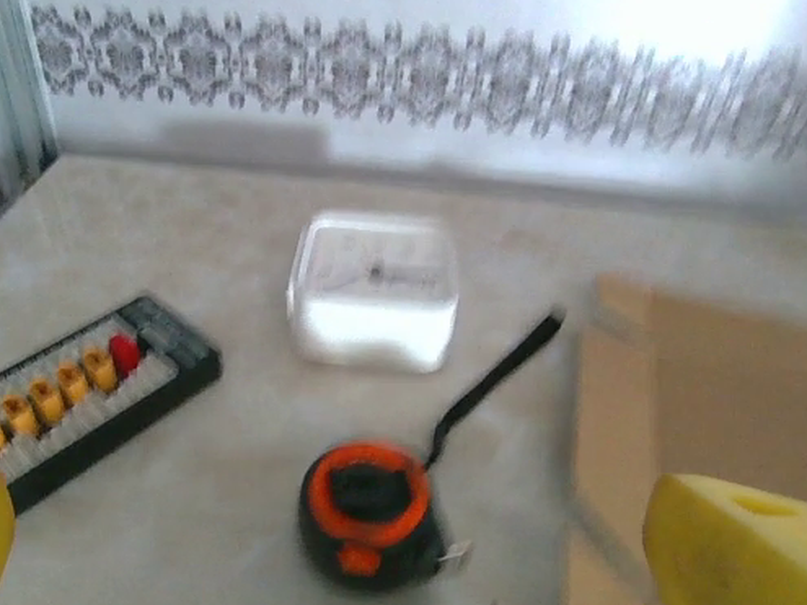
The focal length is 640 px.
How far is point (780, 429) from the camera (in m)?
0.319
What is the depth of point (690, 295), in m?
0.401
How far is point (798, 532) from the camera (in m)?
0.072
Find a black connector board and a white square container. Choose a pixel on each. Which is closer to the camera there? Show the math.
Black connector board: at (57, 395), depth ≈ 30.2 cm
White square container: at (374, 289), depth ≈ 34.6 cm
Comparison: 30.2 < 34.6
Closer to the camera: black connector board
